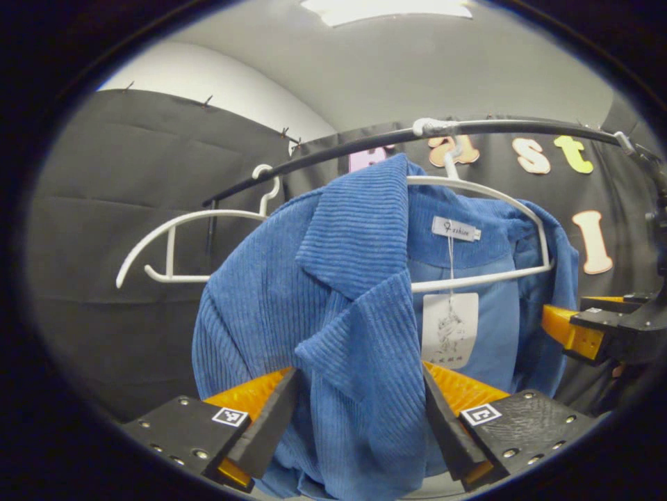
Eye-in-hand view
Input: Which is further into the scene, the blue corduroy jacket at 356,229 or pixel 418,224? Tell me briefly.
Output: Pixel 418,224 sits farther back.
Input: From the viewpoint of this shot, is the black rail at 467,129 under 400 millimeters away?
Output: yes
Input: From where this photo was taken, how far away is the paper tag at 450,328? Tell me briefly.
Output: The depth is 163 millimeters.
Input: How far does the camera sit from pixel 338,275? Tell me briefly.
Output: Roughly 132 millimeters.
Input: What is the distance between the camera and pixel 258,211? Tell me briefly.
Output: Looks like 1069 millimeters.
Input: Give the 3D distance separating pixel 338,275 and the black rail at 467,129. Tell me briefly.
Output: 224 millimeters or so.
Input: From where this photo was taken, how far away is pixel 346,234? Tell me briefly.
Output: 136 millimeters or so.
